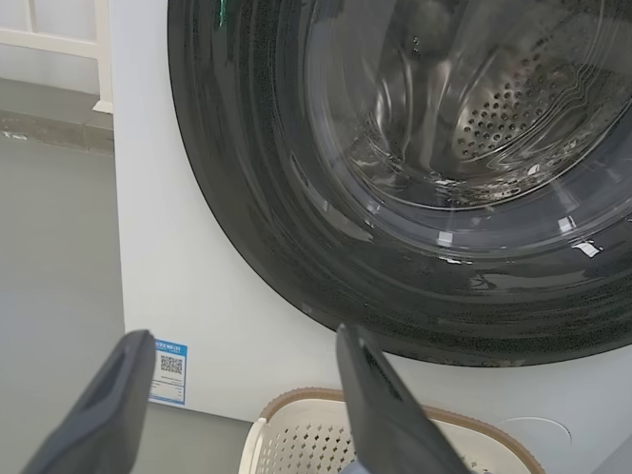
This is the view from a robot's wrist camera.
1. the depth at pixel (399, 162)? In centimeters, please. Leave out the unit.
41.0
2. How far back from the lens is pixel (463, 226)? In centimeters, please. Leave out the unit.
42.8
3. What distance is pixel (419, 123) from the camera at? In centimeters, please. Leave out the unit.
39.5
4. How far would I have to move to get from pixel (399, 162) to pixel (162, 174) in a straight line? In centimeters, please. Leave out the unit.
19.7
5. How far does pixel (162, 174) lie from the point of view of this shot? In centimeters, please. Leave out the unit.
38.3
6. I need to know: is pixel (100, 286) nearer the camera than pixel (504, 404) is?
no
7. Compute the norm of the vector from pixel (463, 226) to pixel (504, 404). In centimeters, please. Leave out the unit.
21.7
